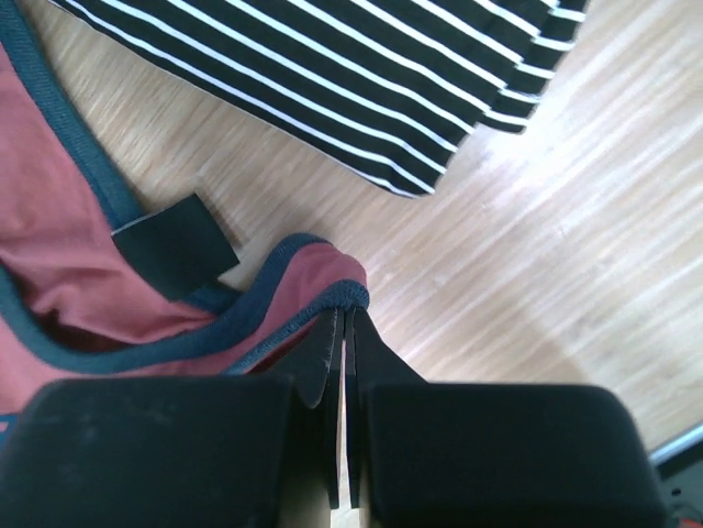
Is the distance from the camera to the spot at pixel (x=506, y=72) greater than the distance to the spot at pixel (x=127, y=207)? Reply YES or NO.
NO.

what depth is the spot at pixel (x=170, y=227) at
19.6 centimeters.

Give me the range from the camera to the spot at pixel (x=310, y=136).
16.8 centimeters.

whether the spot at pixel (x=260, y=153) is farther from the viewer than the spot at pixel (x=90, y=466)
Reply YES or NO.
YES.

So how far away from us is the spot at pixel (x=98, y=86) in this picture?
17.8 centimeters.

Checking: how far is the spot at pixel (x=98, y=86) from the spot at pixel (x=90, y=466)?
19.4 centimeters.

